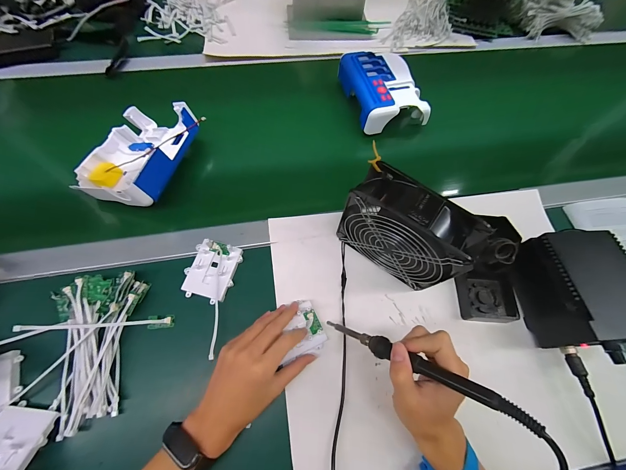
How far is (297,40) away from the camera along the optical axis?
623mm

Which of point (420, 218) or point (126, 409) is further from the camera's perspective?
point (126, 409)

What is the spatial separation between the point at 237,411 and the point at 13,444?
0.23 m

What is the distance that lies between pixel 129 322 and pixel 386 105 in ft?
1.72

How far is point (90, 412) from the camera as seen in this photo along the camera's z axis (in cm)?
30.6

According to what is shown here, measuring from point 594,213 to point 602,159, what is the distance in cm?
114.3

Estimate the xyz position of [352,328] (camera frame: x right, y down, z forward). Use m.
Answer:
(0.055, 0.131, 0.370)

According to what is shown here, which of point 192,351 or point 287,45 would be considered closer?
point 192,351

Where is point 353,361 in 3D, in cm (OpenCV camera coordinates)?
(5.4, 16.9, 35.1)

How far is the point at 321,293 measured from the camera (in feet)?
1.29

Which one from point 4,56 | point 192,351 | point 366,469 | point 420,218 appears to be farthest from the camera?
point 4,56

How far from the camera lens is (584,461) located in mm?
323

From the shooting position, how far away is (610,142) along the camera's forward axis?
44.94 inches

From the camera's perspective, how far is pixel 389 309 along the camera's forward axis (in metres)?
0.39

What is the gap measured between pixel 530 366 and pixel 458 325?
106 mm

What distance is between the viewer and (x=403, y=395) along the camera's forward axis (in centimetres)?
24.6

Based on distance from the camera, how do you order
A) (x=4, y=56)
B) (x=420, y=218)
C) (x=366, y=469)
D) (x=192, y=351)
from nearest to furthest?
(x=420, y=218)
(x=366, y=469)
(x=192, y=351)
(x=4, y=56)

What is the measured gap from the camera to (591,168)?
1246 millimetres

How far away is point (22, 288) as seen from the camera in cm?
36.3

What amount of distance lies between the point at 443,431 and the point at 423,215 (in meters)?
0.21

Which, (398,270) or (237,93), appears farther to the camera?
(237,93)

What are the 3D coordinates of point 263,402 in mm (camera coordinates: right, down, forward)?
(-56, 189, 297)

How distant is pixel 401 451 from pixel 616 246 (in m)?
0.39
